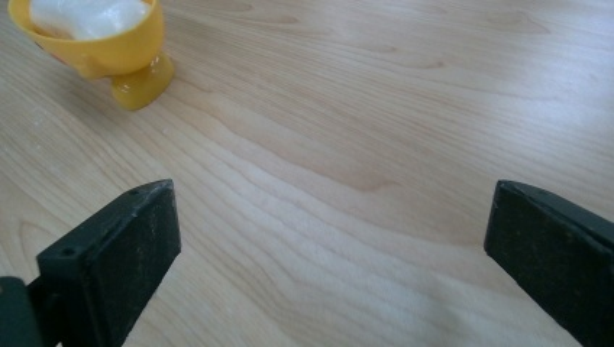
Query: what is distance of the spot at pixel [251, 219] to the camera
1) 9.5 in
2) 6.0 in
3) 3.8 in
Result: 2
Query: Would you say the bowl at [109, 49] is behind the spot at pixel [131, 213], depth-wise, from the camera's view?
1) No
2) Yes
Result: 2
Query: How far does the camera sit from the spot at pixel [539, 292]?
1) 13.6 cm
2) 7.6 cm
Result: 2
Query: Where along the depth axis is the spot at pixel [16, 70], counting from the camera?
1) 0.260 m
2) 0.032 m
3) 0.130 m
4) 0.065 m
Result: 1
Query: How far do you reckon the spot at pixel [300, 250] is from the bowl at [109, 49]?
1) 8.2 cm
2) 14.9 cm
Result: 2
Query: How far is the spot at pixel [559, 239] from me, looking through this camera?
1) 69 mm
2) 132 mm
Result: 1
